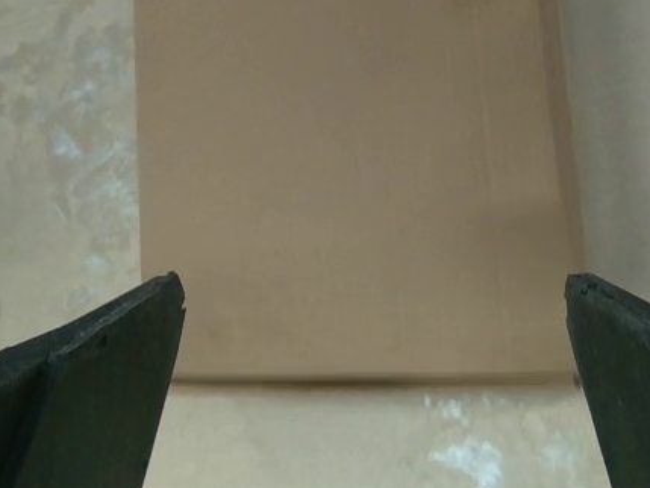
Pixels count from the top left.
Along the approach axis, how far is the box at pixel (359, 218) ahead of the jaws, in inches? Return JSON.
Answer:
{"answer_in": 2.8}
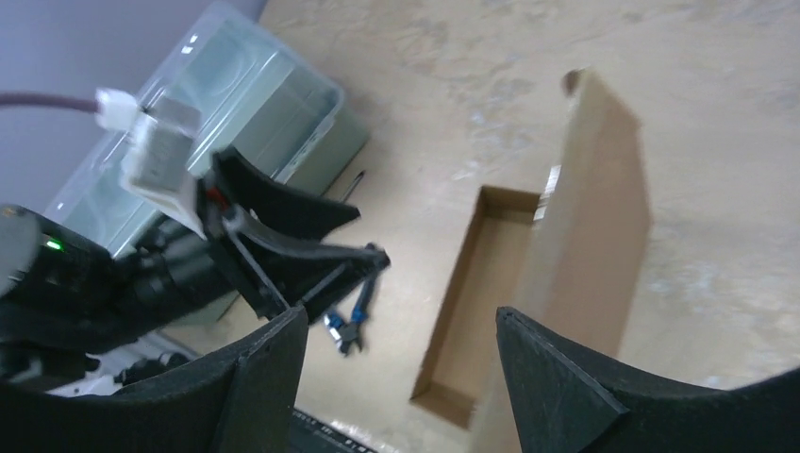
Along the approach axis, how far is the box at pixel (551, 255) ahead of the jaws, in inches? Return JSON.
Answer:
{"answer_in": 2.4}
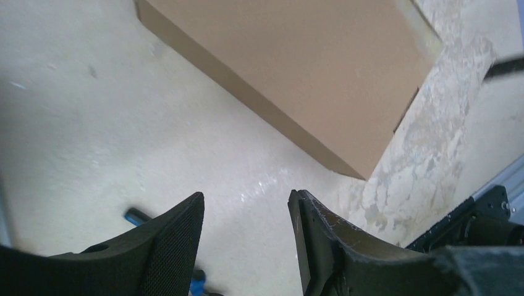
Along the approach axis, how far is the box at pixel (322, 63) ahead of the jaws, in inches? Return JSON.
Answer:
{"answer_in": 5.5}
